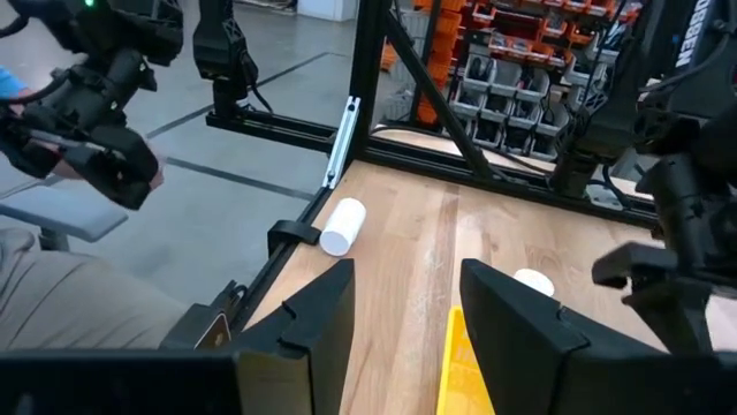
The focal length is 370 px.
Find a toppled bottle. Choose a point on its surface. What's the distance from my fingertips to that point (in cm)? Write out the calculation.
Where the fingertips would meet: at (406, 272), depth ~ 10.9 cm
Toppled bottle: at (343, 225), depth ~ 42.8 cm
Forward = object depth - fingertip depth = 42.8 - 10.9 = 31.9 cm
Right of the fingertips ~ -4.1 cm
Down from the fingertips ~ 0.0 cm
Distance = sqrt(forward**2 + right**2 + down**2) = sqrt(31.9**2 + (-4.1)**2 + 0.0**2) = 32.2 cm
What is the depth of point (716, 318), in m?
0.435
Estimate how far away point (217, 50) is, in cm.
59.1
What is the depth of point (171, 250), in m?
1.571
